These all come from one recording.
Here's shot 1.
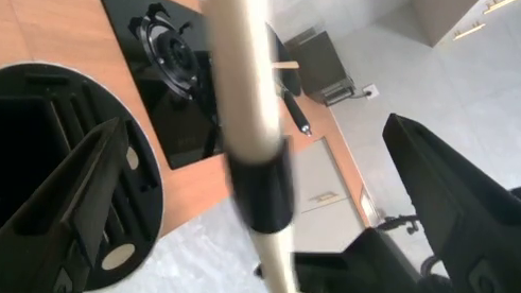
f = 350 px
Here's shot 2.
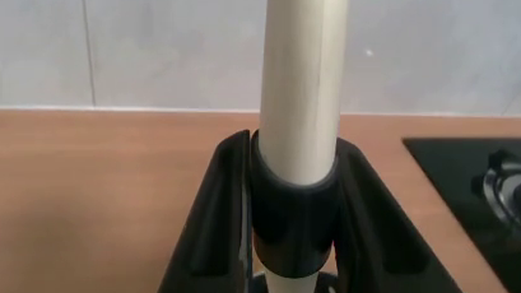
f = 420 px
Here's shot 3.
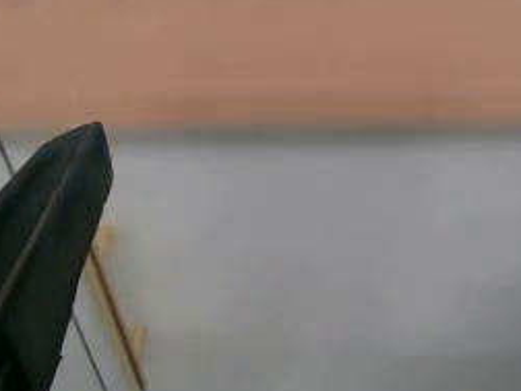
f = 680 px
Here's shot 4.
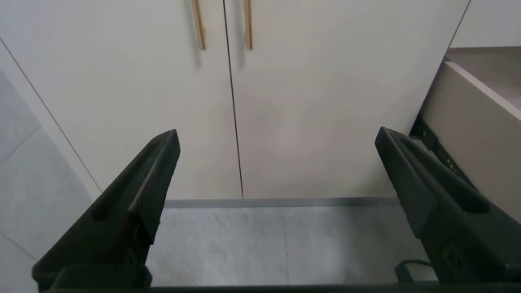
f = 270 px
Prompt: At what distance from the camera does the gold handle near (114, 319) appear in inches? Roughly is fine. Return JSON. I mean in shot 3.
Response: {"estimate_in": 16}

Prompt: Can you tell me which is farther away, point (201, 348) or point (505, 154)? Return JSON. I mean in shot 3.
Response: {"estimate": "point (201, 348)"}

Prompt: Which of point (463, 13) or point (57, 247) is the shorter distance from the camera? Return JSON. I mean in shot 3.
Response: {"estimate": "point (57, 247)"}

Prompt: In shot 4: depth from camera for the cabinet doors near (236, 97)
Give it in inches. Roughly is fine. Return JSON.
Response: {"estimate_in": 21}

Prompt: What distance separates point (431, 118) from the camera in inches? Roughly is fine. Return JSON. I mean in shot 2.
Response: {"estimate_in": 32}

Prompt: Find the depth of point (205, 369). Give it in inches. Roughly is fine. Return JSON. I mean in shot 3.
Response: {"estimate_in": 18}

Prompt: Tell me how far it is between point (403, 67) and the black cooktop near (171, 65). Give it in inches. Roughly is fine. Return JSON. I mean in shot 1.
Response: {"estimate_in": 67}

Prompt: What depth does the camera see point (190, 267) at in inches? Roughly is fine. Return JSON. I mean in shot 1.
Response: {"estimate_in": 68}

